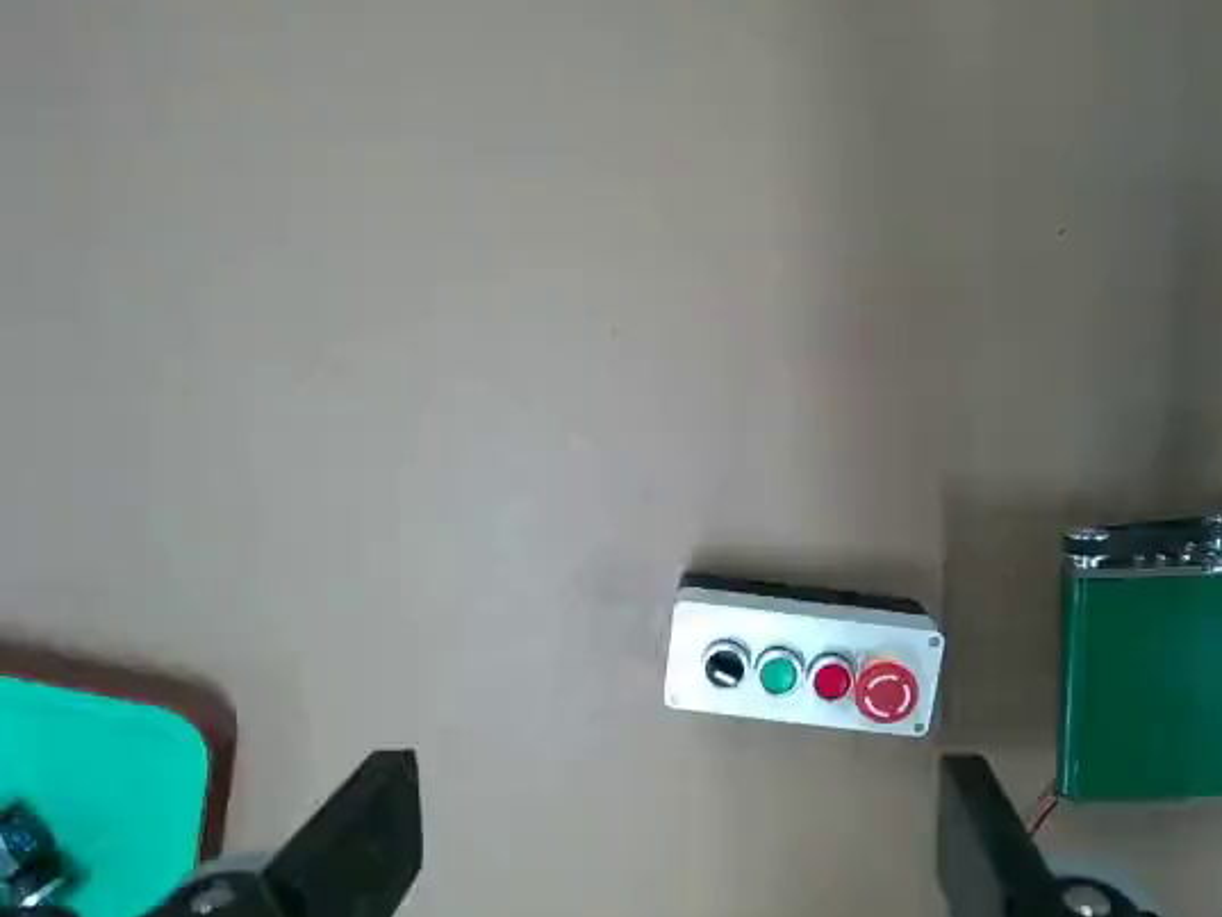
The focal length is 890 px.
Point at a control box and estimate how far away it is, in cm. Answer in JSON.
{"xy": [777, 651], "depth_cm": 54.6}
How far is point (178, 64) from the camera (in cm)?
55.0
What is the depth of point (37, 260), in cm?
56.9
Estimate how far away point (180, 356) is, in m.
0.58
